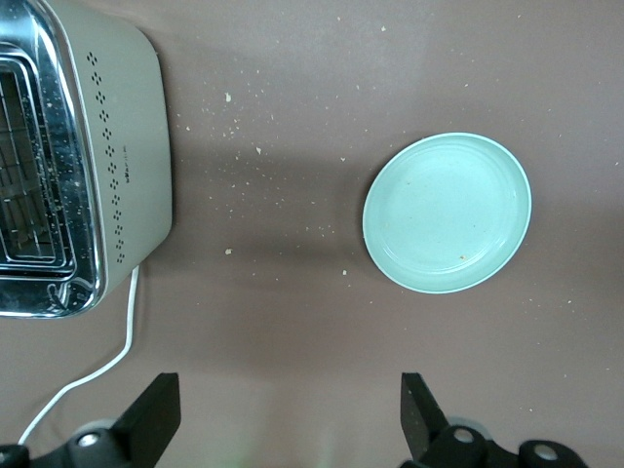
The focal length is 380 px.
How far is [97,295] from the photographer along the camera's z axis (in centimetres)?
30.7

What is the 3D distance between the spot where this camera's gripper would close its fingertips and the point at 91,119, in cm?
23.4

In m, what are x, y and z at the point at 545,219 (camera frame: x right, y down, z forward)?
(0.290, -0.023, 0.472)

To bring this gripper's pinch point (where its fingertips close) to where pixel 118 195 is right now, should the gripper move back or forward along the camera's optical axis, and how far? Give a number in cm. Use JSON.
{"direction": "forward", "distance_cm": 14.7}

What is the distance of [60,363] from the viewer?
545 millimetres

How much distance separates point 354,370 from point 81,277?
0.390 metres

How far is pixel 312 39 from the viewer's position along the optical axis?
1.308ft

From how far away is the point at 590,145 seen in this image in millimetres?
440

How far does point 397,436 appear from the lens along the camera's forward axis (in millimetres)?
604

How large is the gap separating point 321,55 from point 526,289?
1.311 feet

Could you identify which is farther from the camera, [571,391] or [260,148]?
[571,391]

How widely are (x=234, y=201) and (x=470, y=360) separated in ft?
1.328

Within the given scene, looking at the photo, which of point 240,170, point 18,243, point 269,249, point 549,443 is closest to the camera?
point 549,443

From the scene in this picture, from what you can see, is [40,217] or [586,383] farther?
[586,383]

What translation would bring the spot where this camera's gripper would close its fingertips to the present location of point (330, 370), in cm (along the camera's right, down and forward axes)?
(3.2, 13.3, 39.1)

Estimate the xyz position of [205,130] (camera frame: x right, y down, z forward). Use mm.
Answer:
(-126, -123, 430)

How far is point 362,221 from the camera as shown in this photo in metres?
0.471

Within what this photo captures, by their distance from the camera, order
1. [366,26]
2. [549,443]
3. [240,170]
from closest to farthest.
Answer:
1. [549,443]
2. [366,26]
3. [240,170]

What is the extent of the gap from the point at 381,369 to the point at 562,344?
0.262 meters

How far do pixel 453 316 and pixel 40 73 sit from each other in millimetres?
511

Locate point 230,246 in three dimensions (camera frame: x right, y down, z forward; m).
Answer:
(-0.108, 0.010, 0.482)

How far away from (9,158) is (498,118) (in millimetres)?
468

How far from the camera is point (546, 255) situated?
490 mm

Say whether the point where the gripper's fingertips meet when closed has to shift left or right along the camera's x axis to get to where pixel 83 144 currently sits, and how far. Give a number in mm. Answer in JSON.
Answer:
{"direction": "left", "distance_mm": 153}

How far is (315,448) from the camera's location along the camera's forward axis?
0.613m

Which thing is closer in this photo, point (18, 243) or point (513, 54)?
point (18, 243)

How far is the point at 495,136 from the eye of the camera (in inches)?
17.14
